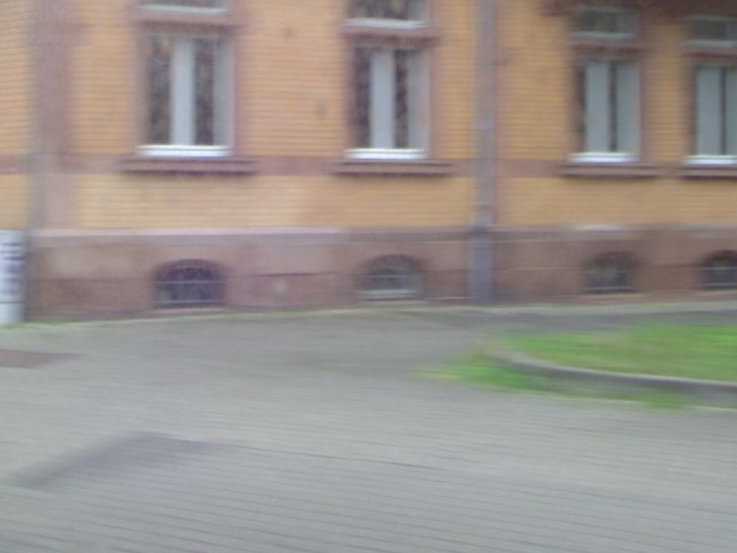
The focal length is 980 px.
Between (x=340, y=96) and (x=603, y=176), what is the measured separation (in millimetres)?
3947

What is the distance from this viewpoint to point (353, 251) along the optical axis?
12.4 m

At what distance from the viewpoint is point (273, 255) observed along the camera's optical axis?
39.1 ft

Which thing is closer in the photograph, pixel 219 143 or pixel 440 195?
pixel 219 143

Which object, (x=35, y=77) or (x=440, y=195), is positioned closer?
(x=35, y=77)

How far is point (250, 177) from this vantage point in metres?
11.8

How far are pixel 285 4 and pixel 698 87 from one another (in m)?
8.32

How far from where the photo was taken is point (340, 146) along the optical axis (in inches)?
485

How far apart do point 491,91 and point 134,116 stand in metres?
4.76

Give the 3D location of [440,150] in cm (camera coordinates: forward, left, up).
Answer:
(1289, -91, 159)

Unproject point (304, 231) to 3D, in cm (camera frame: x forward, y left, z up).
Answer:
(1210, 81, 54)

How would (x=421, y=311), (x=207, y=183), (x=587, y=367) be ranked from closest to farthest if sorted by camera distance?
(x=587, y=367) < (x=207, y=183) < (x=421, y=311)

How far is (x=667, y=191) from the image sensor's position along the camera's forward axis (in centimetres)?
1436

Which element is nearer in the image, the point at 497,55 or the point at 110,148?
the point at 110,148

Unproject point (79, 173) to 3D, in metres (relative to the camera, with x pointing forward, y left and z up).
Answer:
(10.88, 3.32, 1.13)

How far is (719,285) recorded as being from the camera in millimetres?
14944

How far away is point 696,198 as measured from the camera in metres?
14.6

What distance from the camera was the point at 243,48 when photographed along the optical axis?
11.6 metres

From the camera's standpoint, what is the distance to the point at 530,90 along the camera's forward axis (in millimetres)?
13288

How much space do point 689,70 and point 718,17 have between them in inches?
41.8

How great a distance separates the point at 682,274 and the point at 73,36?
8950 mm

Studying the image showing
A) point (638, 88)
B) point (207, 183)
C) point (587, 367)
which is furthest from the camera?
point (638, 88)

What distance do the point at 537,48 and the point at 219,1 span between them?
4.37 metres
